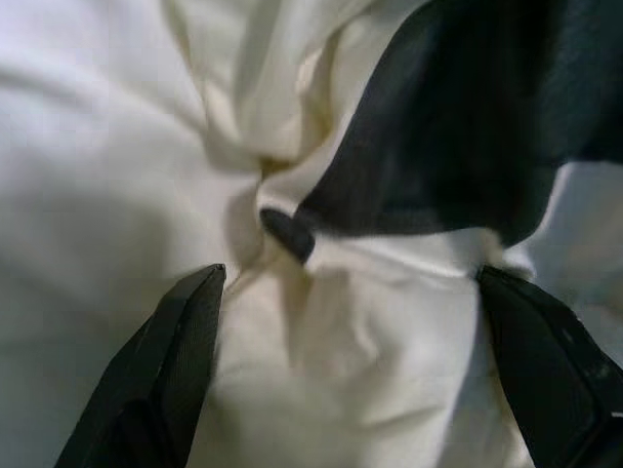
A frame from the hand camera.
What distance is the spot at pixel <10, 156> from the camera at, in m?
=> About 0.087 m.
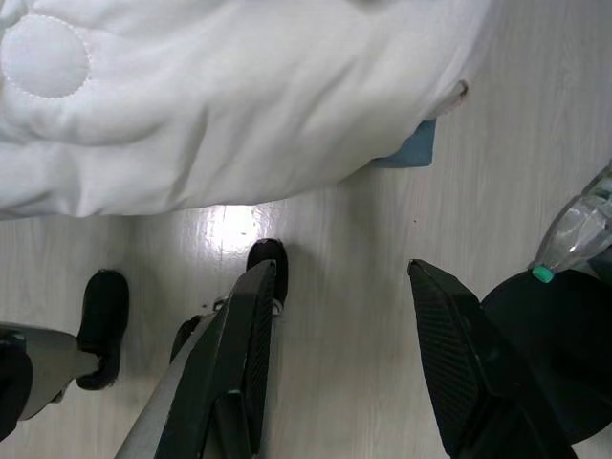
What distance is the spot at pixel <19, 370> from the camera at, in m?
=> About 0.330 m.
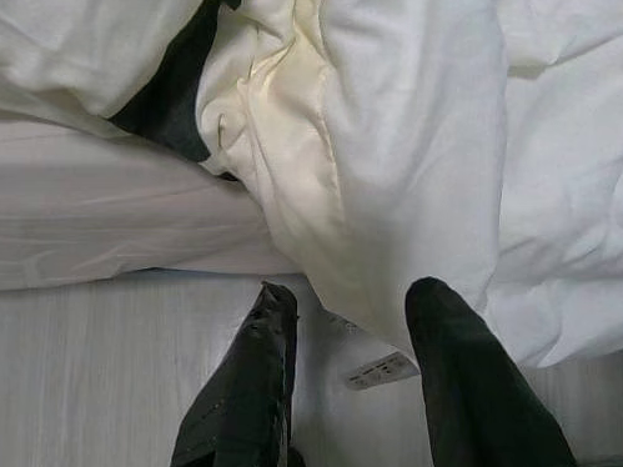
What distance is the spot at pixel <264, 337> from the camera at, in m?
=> About 0.082 m.
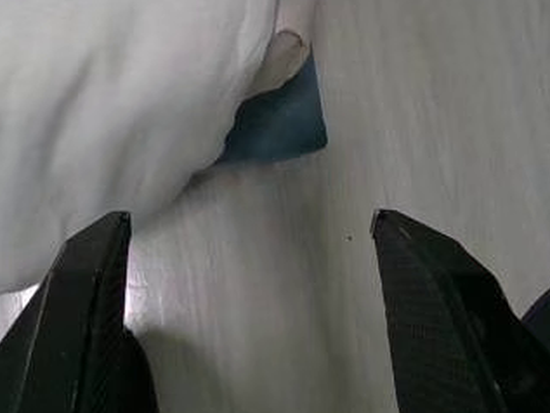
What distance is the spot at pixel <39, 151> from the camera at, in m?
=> About 0.228 m.
